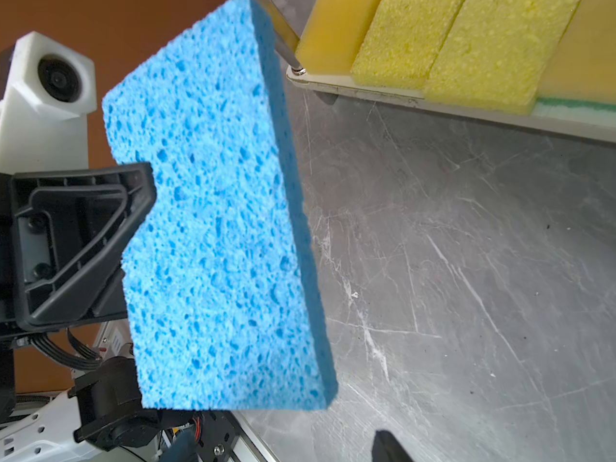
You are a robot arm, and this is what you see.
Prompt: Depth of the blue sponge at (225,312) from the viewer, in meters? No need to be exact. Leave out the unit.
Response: 0.11

